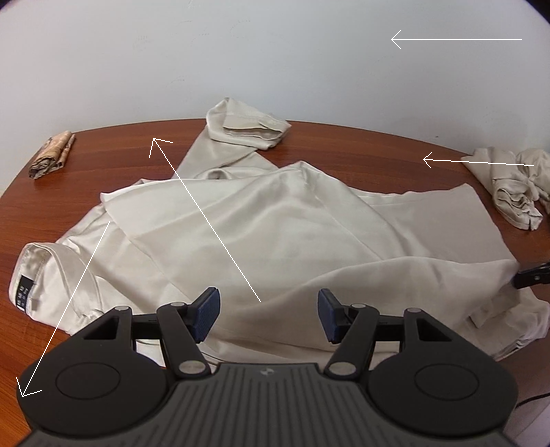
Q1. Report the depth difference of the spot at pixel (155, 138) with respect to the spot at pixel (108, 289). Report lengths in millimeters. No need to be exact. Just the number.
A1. 207

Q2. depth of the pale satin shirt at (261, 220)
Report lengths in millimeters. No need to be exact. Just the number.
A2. 272

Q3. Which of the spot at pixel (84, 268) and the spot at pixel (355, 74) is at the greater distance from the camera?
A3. spot at pixel (355, 74)

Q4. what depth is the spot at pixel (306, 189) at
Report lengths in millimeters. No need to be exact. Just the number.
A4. 304

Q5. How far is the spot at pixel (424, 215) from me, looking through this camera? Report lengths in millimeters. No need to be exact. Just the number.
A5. 309

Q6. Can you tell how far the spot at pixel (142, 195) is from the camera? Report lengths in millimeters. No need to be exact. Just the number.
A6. 276

